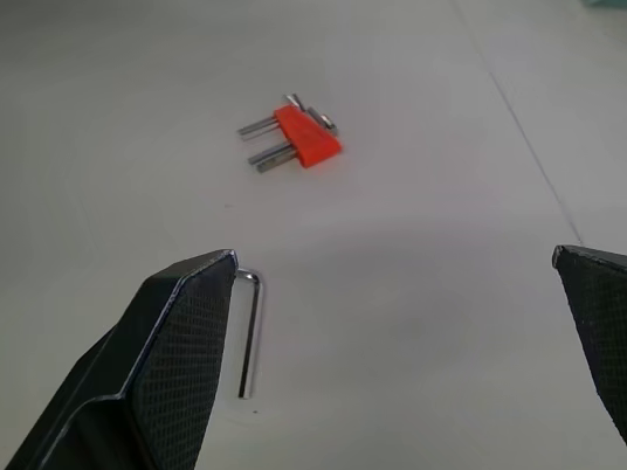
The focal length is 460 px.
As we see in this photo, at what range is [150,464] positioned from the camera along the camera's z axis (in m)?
0.064

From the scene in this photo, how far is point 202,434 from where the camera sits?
3.13 inches

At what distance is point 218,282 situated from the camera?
0.300 feet

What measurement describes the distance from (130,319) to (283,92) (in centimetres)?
26.4

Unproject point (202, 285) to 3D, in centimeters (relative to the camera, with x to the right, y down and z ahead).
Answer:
(-1.9, 0.9, 8.3)

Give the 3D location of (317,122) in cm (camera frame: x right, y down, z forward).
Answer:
(0.3, -7.2, 29.8)

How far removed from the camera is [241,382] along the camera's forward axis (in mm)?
209

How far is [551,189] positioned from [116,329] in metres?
0.315

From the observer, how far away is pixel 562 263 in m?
0.100

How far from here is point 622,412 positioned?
2.97 inches

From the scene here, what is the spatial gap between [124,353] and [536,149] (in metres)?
0.332

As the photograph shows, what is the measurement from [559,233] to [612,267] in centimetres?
23.0

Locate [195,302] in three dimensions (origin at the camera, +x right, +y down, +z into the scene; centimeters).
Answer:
(-2.0, 1.1, 7.9)

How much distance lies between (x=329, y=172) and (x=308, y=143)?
0.022m

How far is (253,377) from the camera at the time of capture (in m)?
0.211

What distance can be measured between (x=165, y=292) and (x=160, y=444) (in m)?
0.022

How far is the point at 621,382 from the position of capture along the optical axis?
76mm

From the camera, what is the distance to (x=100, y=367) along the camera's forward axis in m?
0.061
